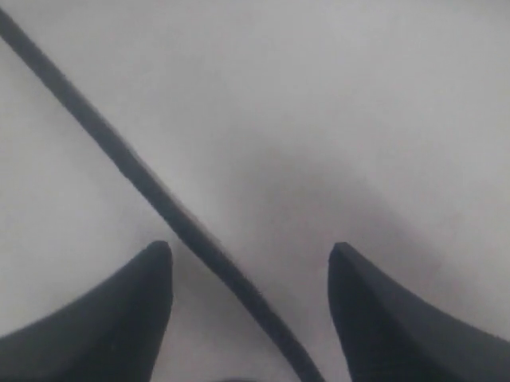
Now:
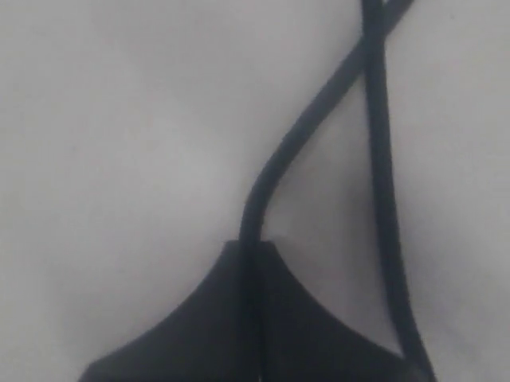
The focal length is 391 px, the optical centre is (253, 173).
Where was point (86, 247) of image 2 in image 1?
out of view
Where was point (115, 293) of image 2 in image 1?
out of view
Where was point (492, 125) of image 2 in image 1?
[19, 222]
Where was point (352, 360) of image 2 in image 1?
on the gripper
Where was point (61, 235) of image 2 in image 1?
out of view
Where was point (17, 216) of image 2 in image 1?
out of view
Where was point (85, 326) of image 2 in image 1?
out of view
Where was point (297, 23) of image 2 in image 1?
out of view
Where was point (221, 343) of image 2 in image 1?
on the gripper
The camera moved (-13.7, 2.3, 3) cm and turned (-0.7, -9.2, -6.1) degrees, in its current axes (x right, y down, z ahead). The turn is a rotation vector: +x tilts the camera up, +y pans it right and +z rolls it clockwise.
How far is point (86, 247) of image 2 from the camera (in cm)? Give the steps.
Match in image 1: out of view, so can't triangulate
Depth ~ 14.6 cm
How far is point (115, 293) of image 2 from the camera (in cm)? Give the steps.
Match in image 1: out of view, so can't triangulate
Depth ~ 14.2 cm
